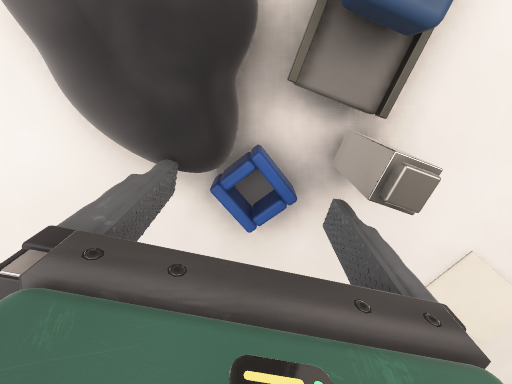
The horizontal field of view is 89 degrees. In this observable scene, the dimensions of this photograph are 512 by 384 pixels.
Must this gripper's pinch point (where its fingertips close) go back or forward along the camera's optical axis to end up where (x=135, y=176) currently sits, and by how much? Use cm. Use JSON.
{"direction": "back", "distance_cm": 4.9}

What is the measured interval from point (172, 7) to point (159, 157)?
8.5 cm

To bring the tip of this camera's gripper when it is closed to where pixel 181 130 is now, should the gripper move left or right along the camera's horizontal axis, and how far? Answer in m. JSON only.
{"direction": "left", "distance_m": 0.045}

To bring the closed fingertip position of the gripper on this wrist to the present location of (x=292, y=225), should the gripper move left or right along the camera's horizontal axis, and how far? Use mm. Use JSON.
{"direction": "right", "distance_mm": 36}

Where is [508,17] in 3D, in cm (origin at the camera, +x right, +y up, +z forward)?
(17.6, 12.2, 18.1)

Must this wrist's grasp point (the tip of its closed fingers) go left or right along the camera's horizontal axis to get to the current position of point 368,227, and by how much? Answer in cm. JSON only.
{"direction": "right", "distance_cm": 6.6}

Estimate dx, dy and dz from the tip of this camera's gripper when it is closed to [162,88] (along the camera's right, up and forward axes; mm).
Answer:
(-53, 63, -33)

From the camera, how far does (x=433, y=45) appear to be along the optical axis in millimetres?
188

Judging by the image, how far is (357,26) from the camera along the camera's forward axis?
0.162m

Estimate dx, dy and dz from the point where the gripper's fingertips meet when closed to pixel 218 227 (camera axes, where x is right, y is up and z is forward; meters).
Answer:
(-0.034, -0.031, 0.058)

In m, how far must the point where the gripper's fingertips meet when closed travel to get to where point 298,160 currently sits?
0.058

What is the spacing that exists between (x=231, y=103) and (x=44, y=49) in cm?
11.0

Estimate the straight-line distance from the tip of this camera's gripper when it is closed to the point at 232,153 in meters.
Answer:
0.050

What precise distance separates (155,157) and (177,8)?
3.40 inches

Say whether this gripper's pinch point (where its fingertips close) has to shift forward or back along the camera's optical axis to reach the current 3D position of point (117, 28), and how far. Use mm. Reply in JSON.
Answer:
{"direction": "back", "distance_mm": 47}

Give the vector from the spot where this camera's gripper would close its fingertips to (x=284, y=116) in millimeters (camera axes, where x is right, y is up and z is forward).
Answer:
(24, 62, 20)

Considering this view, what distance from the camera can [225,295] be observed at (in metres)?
0.062

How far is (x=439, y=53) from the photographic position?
0.190 m

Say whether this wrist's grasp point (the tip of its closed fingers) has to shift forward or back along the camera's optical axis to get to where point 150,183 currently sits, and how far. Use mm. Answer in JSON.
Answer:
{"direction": "back", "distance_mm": 51}

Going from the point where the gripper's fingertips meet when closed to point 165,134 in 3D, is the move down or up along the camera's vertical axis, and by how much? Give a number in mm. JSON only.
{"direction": "up", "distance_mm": 39}
